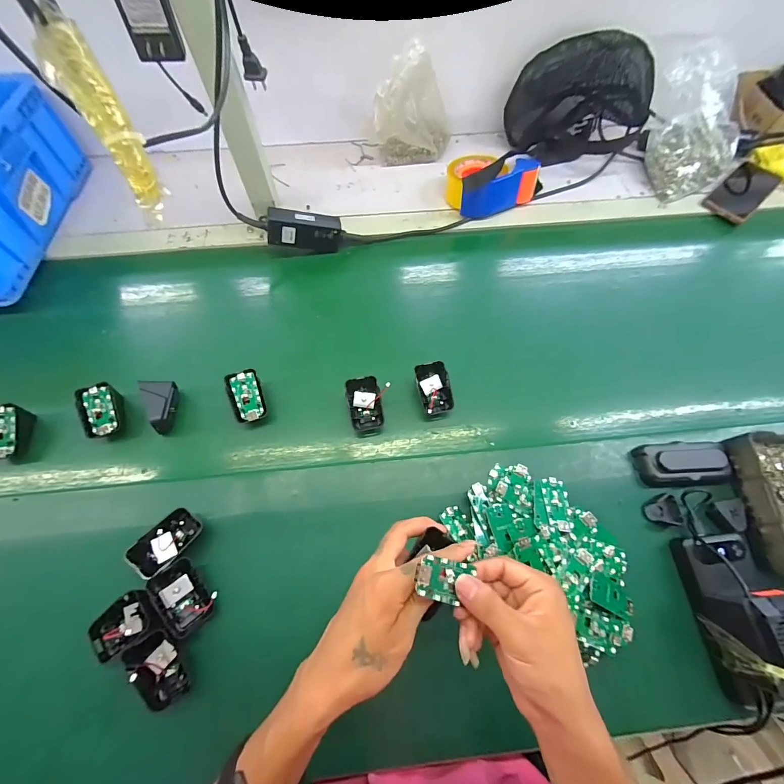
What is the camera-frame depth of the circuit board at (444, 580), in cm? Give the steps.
Edge pixels: (417, 564), (476, 576)
Physical span across the line of sight ≈ 4.7 cm
Apparent span = sqrt((476 - 417)^2 + (576 - 564)^2) = 60 px
Focal length ≈ 350 px
Distance = focal length * physical span / apparent span = 350 * 4.7 / 60 = 27.4 cm
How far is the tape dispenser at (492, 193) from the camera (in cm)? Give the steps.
Edge pixels: (445, 186), (538, 186)
Physical span across the line of sight ≈ 16.8 cm
Apparent span = 538 - 445 = 93 px
Distance = focal length * physical span / apparent span = 350 * 16.8 / 93 = 63.2 cm
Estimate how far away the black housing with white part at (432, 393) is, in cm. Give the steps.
Edge pixels: (429, 363), (441, 415)
Physical span across the line of sight ≈ 7.3 cm
Apparent span = sqrt((441 - 429)^2 + (415 - 363)^2) = 53 px
Distance = focal length * physical span / apparent span = 350 * 7.3 / 53 = 48.2 cm
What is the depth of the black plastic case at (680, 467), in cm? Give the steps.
Edge pixels: (632, 466), (729, 461)
Physical span across the line of sight ≈ 12.0 cm
Apparent span = sqrt((729 - 632)^2 + (466 - 461)^2) = 97 px
Distance = focal length * physical span / apparent span = 350 * 12.0 / 97 = 43.3 cm
